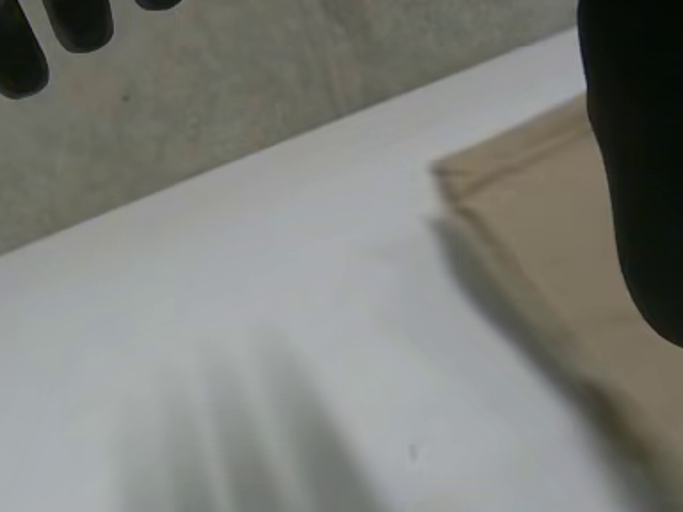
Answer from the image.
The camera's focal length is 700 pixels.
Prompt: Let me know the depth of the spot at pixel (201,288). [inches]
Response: Around 17.7in

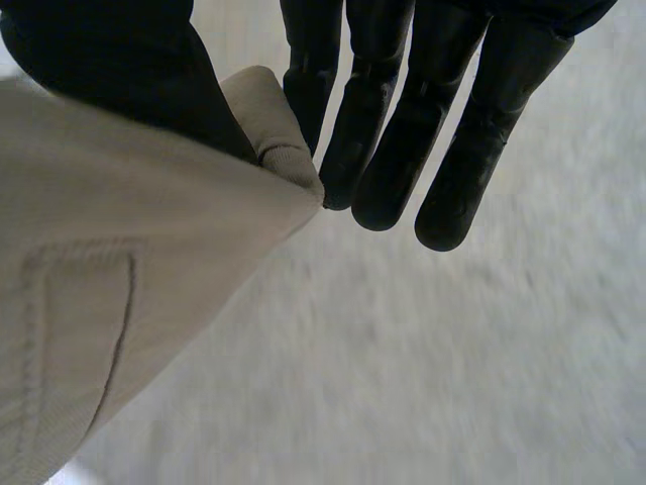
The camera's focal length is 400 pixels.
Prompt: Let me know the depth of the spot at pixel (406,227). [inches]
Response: Around 24.8in

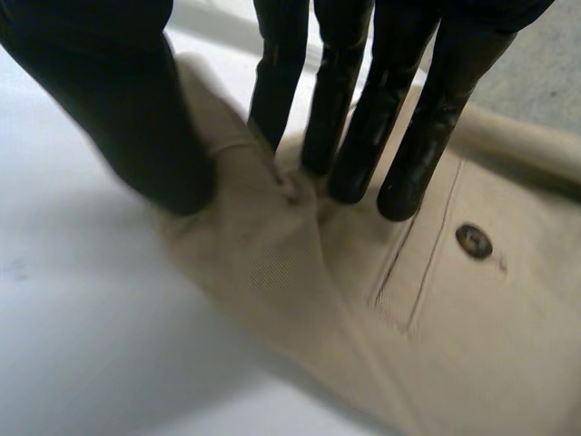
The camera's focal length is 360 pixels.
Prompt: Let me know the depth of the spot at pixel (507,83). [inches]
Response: Around 26.2in

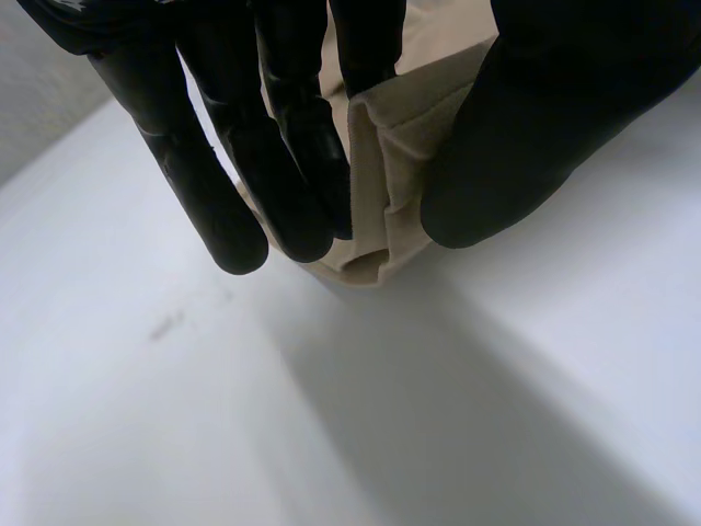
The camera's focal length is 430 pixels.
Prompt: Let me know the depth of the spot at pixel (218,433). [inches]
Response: Around 9.4in

